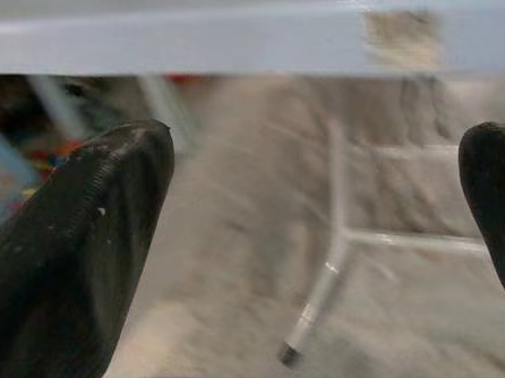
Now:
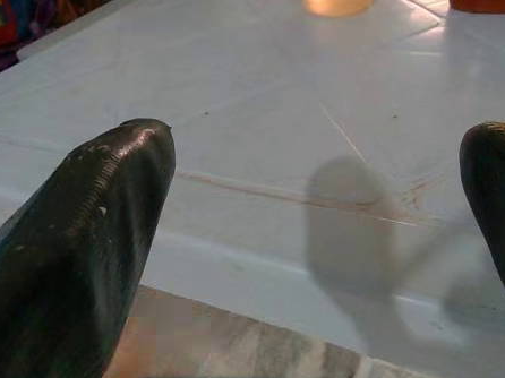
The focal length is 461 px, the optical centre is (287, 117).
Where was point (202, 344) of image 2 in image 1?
[205, 259]
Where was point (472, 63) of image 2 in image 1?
out of view
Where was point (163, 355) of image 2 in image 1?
[172, 273]
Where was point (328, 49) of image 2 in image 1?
out of view
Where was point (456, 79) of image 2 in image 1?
out of view
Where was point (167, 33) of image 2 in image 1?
out of view
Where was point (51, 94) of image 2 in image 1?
out of view
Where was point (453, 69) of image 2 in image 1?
out of view
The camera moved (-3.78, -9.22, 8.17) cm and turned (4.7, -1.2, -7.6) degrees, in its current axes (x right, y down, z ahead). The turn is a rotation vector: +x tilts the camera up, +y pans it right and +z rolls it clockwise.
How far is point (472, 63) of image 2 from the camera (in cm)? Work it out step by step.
In image 1: out of view, so can't triangulate
Estimated depth ≈ 25.2 cm
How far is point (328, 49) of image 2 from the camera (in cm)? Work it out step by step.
In image 1: out of view, so can't triangulate
Estimated depth ≈ 29.7 cm
